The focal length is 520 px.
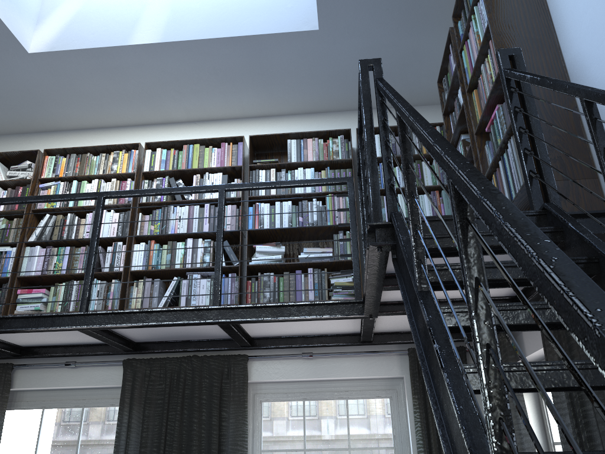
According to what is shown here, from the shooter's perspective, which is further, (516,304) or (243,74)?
(243,74)

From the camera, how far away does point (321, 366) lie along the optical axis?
384cm

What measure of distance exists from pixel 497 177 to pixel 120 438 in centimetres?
305

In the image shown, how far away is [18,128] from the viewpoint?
16.1 ft

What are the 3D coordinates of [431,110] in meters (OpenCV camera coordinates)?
(1.16, -0.86, 4.70)

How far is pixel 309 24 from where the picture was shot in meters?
3.87

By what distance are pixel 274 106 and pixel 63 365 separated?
2.70m

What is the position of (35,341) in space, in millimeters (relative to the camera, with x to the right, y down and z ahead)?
(-1978, 1006, 3874)

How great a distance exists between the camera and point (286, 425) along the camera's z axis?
3.83 m

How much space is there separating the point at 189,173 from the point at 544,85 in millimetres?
3090

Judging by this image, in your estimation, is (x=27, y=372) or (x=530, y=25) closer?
(x=530, y=25)

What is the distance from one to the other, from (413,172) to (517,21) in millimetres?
1420

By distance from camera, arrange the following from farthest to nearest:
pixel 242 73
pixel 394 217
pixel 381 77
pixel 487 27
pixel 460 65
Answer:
1. pixel 242 73
2. pixel 460 65
3. pixel 487 27
4. pixel 381 77
5. pixel 394 217

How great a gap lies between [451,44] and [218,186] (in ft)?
5.85

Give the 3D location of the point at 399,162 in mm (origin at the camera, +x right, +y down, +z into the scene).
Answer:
(795, -358, 4283)

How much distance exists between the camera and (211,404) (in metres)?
3.69

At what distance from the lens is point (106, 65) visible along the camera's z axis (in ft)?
13.6

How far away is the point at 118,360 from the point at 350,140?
8.41 feet

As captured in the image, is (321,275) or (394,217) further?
(321,275)

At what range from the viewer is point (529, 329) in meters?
1.44

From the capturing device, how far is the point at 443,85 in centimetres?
371

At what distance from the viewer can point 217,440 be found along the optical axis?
3.58 metres

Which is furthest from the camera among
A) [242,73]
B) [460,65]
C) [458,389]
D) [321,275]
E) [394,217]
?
[242,73]
